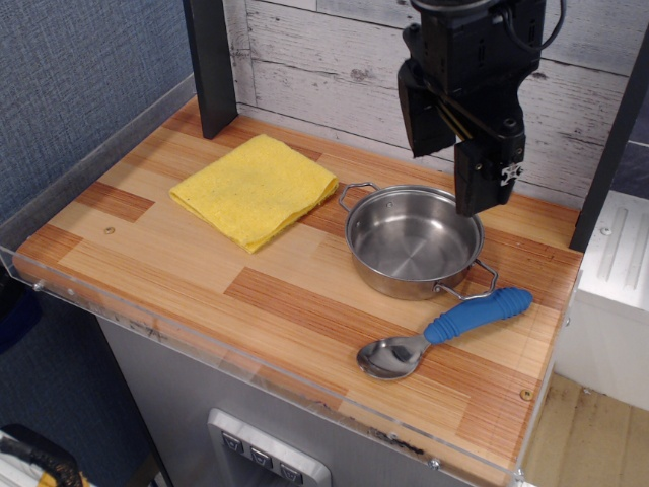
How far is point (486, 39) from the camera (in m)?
0.262
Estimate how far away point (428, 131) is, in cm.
34.2
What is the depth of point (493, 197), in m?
0.311
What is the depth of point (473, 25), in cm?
25.5
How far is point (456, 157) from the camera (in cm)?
28.7
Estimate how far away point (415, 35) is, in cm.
31.5
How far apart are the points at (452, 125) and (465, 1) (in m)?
0.070
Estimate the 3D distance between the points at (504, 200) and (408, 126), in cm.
6.9
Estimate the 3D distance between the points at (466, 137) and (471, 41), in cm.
4.8
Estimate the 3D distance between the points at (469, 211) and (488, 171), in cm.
2.9
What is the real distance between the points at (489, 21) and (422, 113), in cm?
8.0
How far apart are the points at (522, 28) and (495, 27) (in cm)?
1.4
